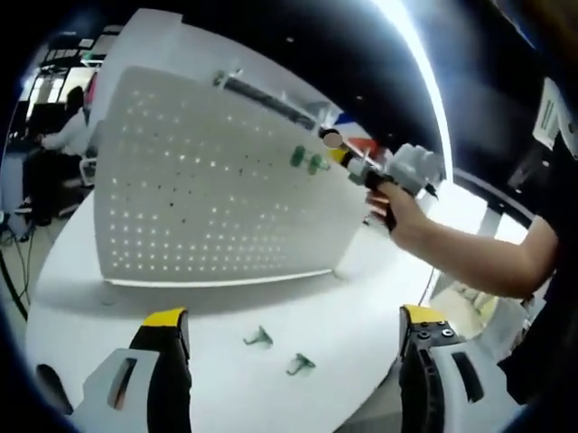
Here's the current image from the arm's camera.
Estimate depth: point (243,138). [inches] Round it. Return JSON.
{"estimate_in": 11}

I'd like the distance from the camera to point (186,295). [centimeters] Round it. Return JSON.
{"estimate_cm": 32}

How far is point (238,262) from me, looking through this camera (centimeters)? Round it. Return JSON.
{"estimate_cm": 40}

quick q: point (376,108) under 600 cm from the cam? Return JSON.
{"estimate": true}

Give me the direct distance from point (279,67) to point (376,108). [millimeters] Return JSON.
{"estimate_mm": 1924}

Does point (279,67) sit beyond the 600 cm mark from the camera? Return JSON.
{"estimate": false}

